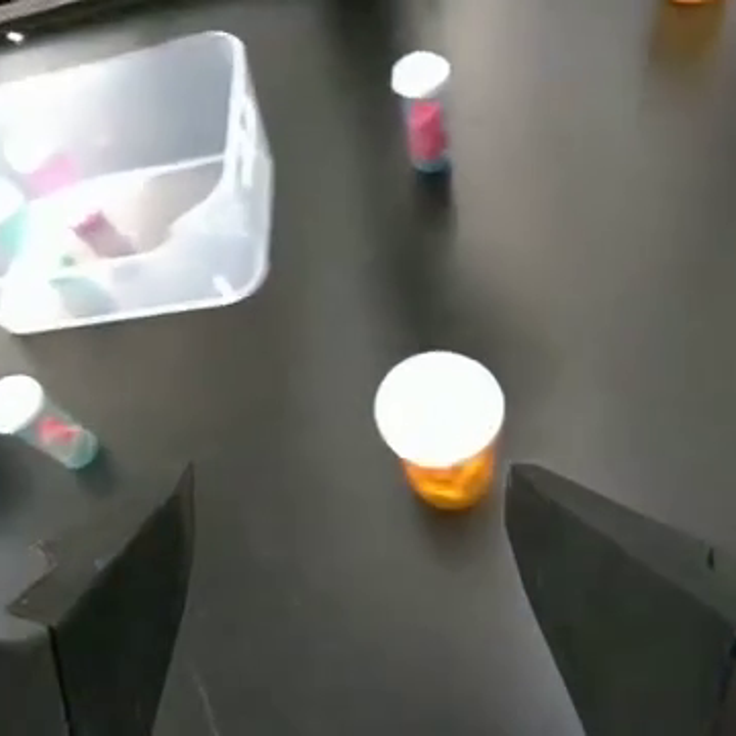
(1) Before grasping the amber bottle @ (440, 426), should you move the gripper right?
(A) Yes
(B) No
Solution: A
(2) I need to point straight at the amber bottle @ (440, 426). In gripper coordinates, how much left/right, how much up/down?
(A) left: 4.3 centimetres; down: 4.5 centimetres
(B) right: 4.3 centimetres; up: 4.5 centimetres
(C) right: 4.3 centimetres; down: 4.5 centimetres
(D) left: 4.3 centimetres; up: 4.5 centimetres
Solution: C
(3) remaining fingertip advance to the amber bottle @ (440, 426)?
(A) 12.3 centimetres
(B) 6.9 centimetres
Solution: A
